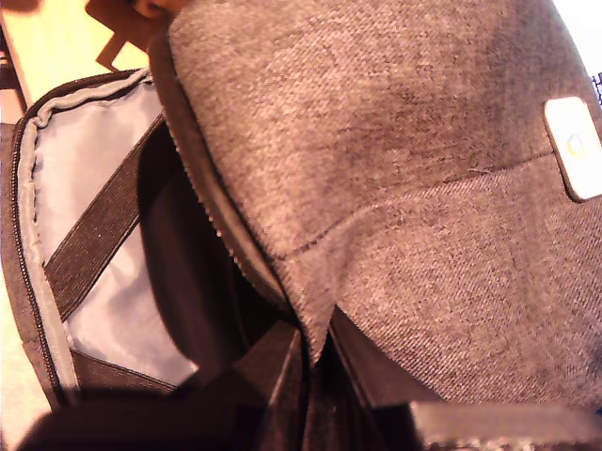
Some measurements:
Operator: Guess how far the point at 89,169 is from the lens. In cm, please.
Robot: About 32.4 cm from the camera.
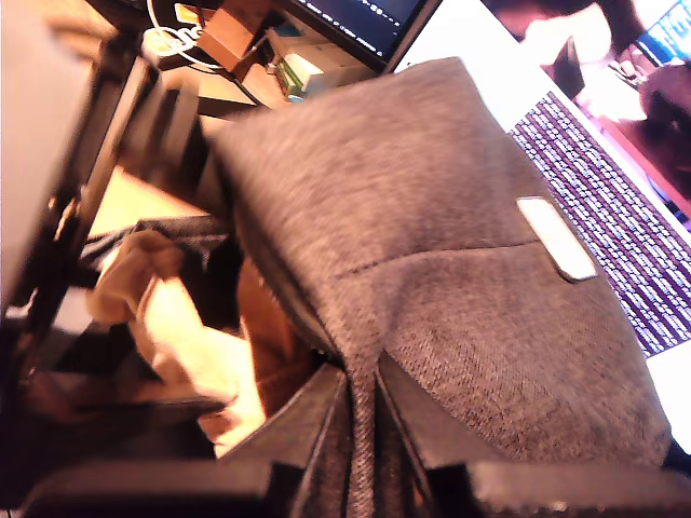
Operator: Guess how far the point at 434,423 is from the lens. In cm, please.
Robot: About 9.0 cm from the camera.
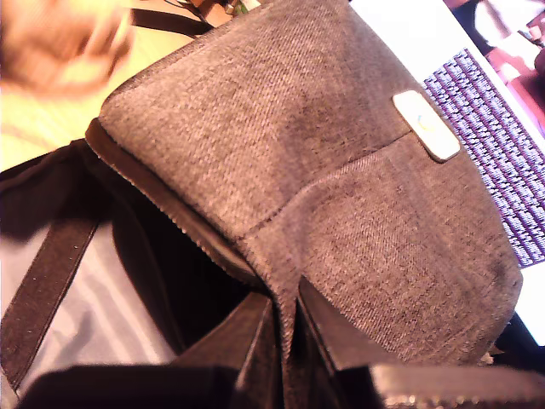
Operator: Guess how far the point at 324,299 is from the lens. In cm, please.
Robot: About 10.9 cm from the camera.
